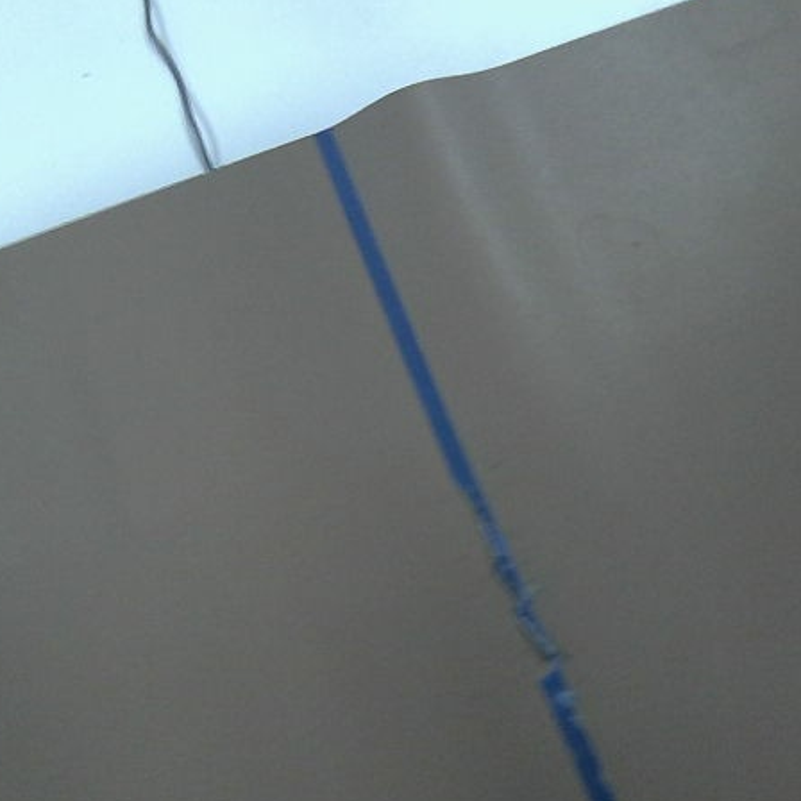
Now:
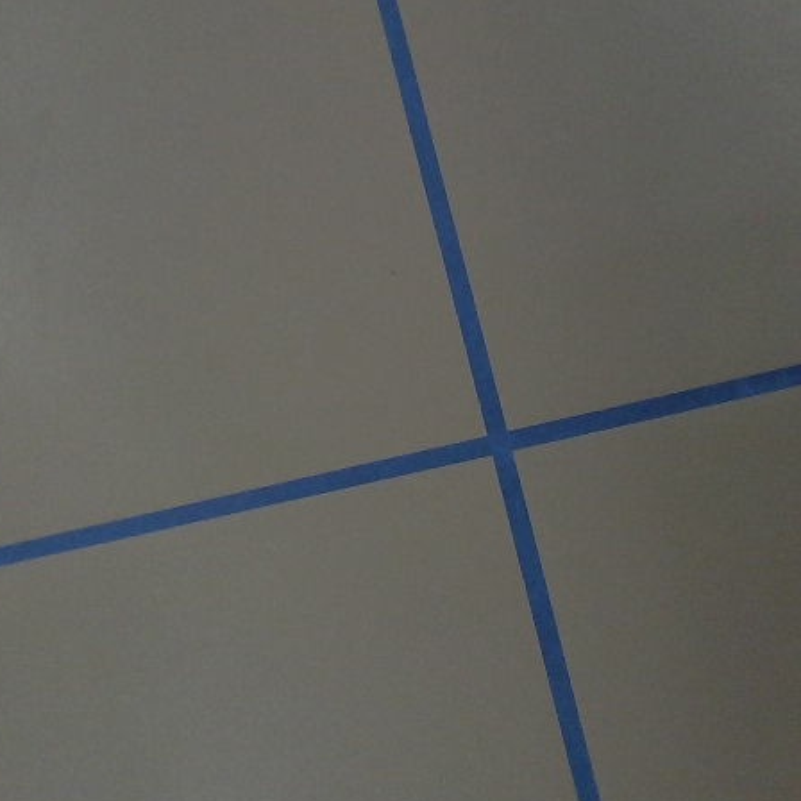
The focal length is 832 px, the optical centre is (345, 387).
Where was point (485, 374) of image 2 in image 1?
out of view
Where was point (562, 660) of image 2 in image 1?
out of view
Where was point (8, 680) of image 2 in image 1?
out of view
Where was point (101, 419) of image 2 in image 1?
out of view
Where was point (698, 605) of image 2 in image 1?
out of view
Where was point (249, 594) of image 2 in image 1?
out of view
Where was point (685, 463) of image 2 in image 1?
out of view
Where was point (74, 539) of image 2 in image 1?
out of view
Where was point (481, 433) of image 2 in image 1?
out of view
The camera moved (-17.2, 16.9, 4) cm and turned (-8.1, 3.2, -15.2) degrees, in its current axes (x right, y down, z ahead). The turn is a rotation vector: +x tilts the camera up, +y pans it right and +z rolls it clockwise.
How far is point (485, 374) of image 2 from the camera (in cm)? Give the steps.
Match in image 1: out of view, so can't triangulate
Depth ~ 41.5 cm
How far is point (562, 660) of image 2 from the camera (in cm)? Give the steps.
Match in image 1: out of view, so can't triangulate
Depth ~ 40.0 cm
